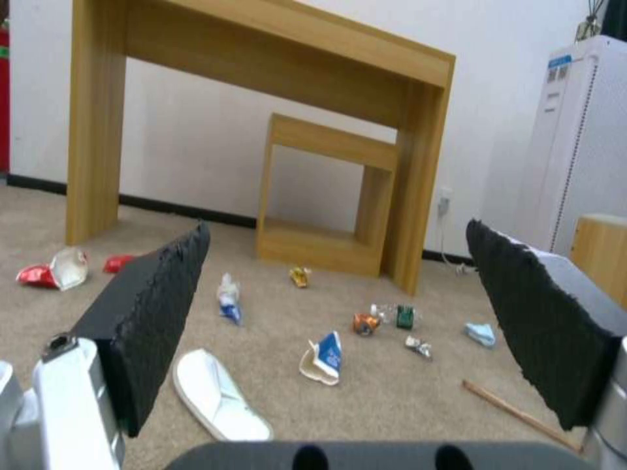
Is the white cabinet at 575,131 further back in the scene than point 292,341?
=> yes
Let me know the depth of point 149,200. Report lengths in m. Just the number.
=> 1.68
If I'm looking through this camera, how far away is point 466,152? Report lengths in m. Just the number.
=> 2.02
